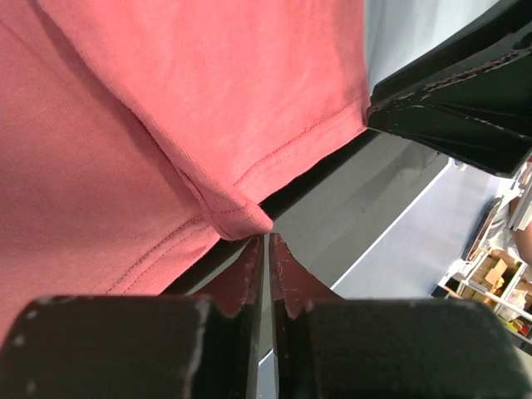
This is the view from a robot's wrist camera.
The side-to-side move that centers the gripper on the cloth at (155, 116) is 3.6 cm to the left.
The camera sees the cloth at (155, 116) at a depth of 10.9 cm.
